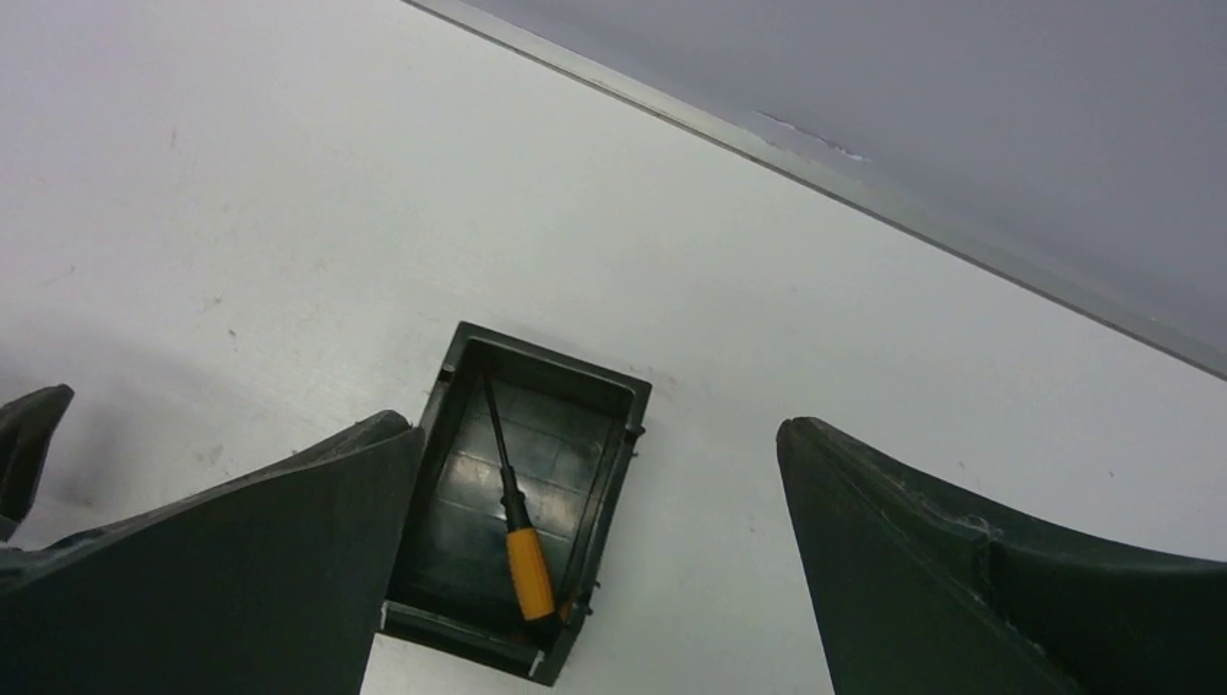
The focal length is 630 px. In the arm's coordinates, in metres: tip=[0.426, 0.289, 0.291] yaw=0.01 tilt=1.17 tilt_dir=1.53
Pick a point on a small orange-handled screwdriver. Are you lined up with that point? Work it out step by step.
Small orange-handled screwdriver: pixel (517, 504)
Going straight down, the gripper lands at: (547, 497)
Offset right in the image ~ -0.019 m
Offset up in the image ~ -0.005 m
Image right, in the arm's axes = (cos(yaw), sin(yaw)) = (cos(0.01), sin(0.01)) = (1.000, 0.010)
Image up, in the arm's axes = (-sin(yaw), cos(yaw)) = (-0.010, 1.000)
Move = offset right * image right + offset up * image up = -0.019 * (1.000, 0.010) + (-0.005) * (-0.010, 1.000) = (-0.019, -0.005) m
Target = tip + move = (0.426, 0.289) + (-0.019, -0.005) = (0.407, 0.284) m
Distance to move = sqrt((-0.019)**2 + (-0.005)**2) = 0.01965 m
Lined up (within 0.02 m)? 0.01965 < 0.02, so yes
